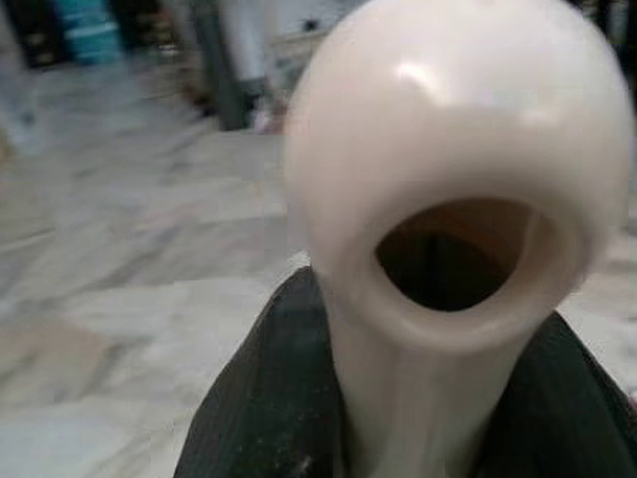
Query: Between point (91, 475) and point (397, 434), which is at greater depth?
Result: Point (91, 475)
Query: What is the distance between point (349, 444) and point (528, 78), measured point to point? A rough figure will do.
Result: 0.05 metres
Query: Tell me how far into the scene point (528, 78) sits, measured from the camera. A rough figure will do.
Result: 0.06 metres
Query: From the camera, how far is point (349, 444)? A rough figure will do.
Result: 0.07 metres
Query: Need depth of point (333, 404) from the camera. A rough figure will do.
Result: 0.06 metres
